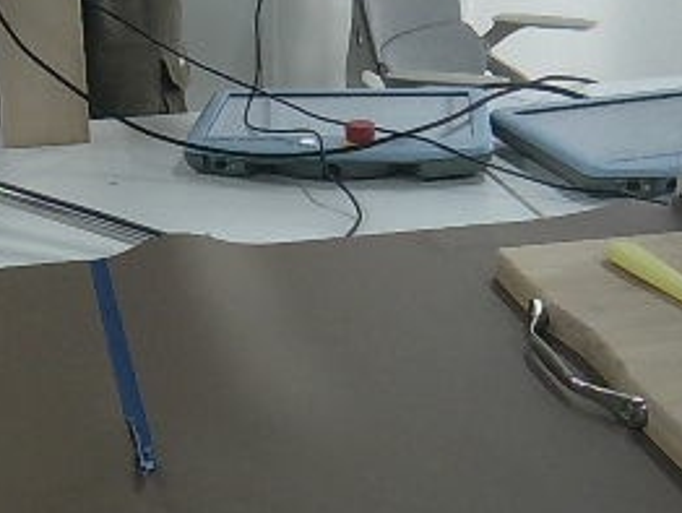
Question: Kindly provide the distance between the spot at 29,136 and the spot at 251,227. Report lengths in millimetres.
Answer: 345

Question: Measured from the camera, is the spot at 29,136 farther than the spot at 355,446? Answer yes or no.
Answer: yes

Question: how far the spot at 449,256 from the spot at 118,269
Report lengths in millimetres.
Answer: 193

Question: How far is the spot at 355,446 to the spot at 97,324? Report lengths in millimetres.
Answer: 179

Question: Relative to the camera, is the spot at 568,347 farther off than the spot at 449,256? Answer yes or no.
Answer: no

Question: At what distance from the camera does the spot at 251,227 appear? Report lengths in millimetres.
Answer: 1054

